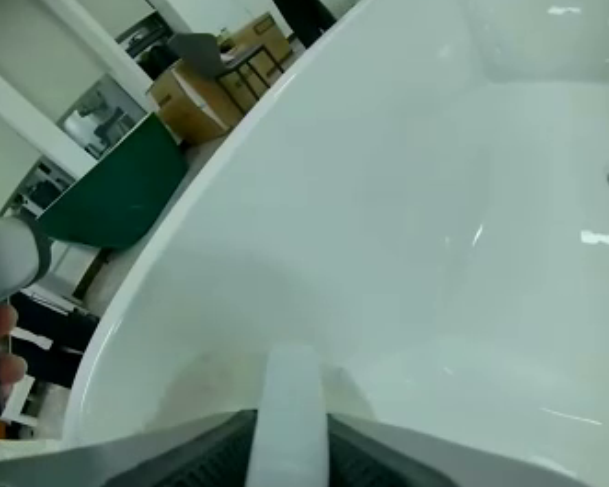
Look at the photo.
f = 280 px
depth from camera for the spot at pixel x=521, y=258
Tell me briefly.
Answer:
Maybe 45.4 centimetres.
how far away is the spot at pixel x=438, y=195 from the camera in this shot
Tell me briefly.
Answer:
Around 46.4 centimetres.
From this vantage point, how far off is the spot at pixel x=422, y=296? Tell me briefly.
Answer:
42.3 centimetres, roughly.
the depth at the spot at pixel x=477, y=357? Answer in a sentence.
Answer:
It's roughly 39.3 centimetres from the lens.
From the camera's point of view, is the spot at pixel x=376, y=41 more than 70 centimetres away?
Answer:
No
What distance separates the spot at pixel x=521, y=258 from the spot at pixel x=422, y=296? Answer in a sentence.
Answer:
It comes to 23.1 centimetres.
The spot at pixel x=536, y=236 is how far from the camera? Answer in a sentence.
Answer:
It's about 46.1 centimetres away.
